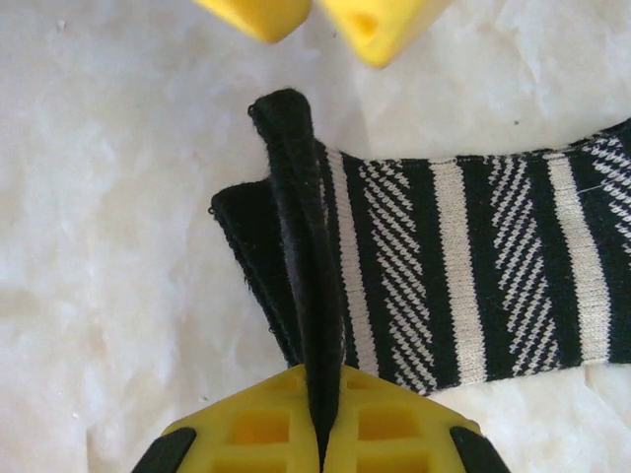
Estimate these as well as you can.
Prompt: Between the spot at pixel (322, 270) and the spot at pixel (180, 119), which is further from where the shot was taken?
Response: The spot at pixel (180, 119)

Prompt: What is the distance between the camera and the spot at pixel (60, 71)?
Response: 139 millimeters

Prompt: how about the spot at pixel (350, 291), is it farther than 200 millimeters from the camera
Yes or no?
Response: No

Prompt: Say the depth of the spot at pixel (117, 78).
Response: 141 millimeters

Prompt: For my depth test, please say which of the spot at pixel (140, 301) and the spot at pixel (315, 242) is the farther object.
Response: The spot at pixel (140, 301)

